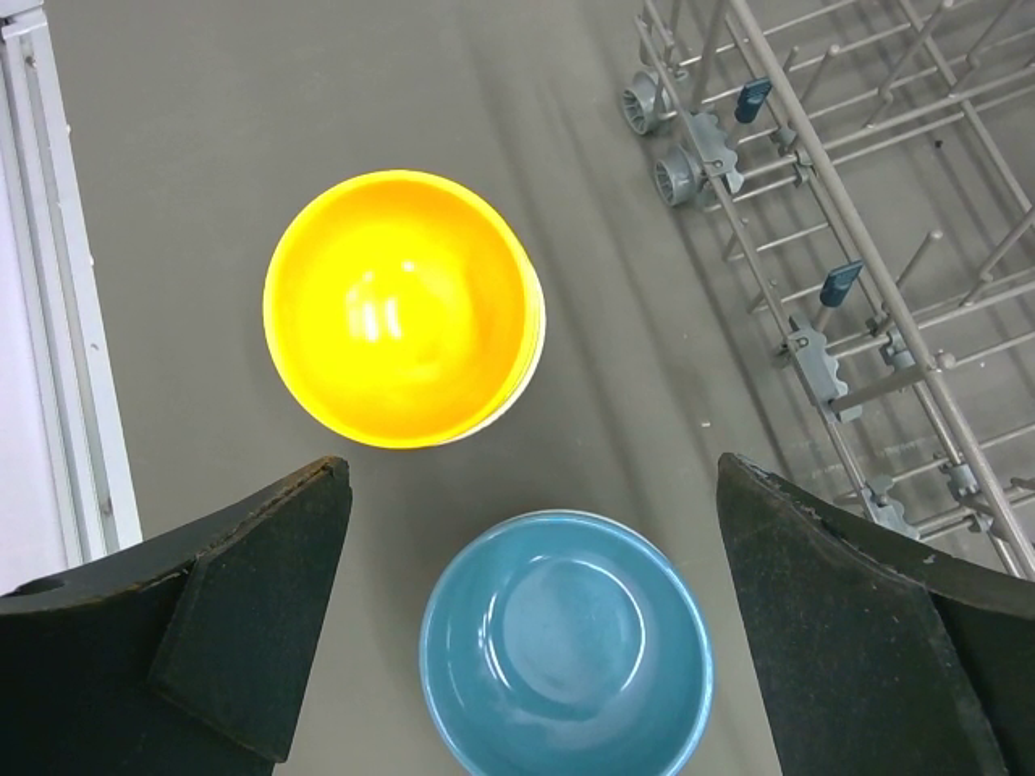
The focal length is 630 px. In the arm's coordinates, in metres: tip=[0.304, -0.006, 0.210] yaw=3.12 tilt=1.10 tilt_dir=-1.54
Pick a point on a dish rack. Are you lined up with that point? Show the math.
Dish rack: at (899, 314)
Going straight down, the gripper lands at: (568, 506)
Offset right in the picture ~ 0.103 m
Offset up in the picture ~ 0.047 m
Picture right, in the arm's axes = (cos(yaw), sin(yaw)) = (cos(3.12), sin(3.12)) = (-1.000, 0.022)
Picture up, in the arm's axes = (-sin(yaw), cos(yaw)) = (-0.022, -1.000)
Move = offset right * picture right + offset up * picture up = 0.103 * (-1.000, 0.022) + 0.047 * (-0.022, -1.000) = (-0.104, -0.045) m
Goal = tip + move = (0.304, -0.006) + (-0.104, -0.045) = (0.200, -0.051) m
Distance to move = sqrt((-0.104)**2 + (-0.045)**2) = 0.113 m
Lined up (within 0.02 m)? 0.113 >= 0.02, so no
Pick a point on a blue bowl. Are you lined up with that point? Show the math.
Blue bowl: at (566, 650)
Going straight down, the gripper lands at: (568, 506)
Offset right in the picture ~ 0.000 m
Offset up in the picture ~ -0.066 m
Picture right, in the arm's axes = (cos(yaw), sin(yaw)) = (cos(3.12), sin(3.12)) = (-1.000, 0.022)
Picture up, in the arm's axes = (-sin(yaw), cos(yaw)) = (-0.022, -1.000)
Move = offset right * picture right + offset up * picture up = 0.000 * (-1.000, 0.022) + (-0.066) * (-0.022, -1.000) = (0.001, 0.066) m
Goal = tip + move = (0.304, -0.006) + (0.001, 0.066) = (0.305, 0.060) m
Distance to move = sqrt(0.001**2 + 0.066**2) = 0.066 m
Lined up (within 0.02 m)? 0.066 >= 0.02, so no
